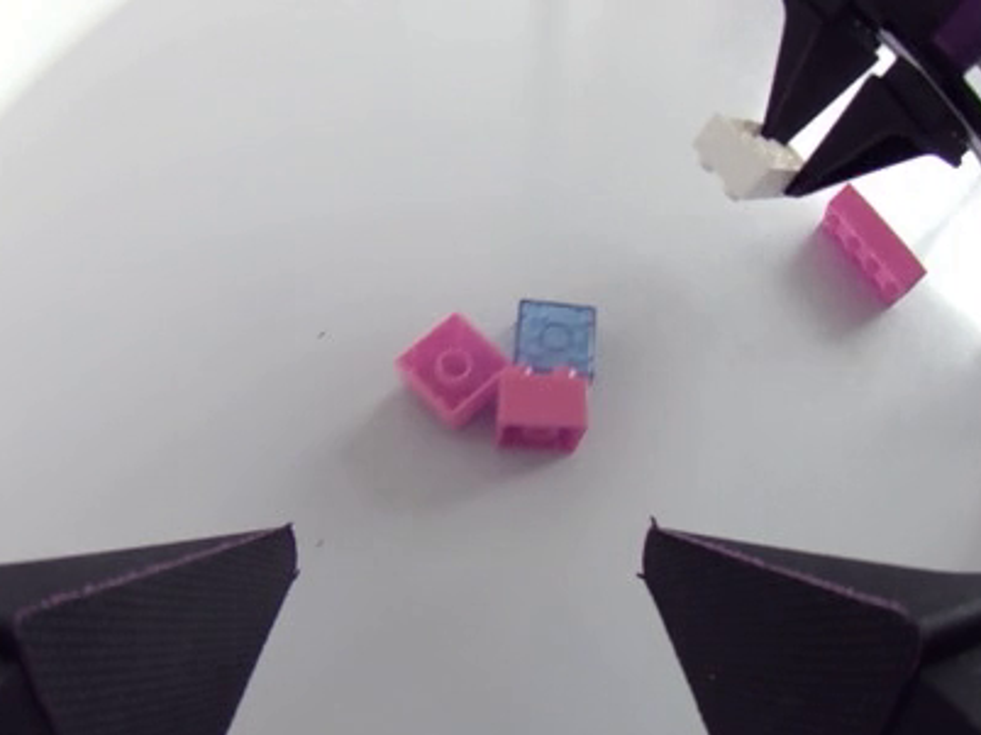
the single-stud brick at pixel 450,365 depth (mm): 209
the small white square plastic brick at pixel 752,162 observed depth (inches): 7.2
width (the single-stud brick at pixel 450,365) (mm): 34
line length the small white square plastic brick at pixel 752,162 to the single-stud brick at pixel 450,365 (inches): 5.7
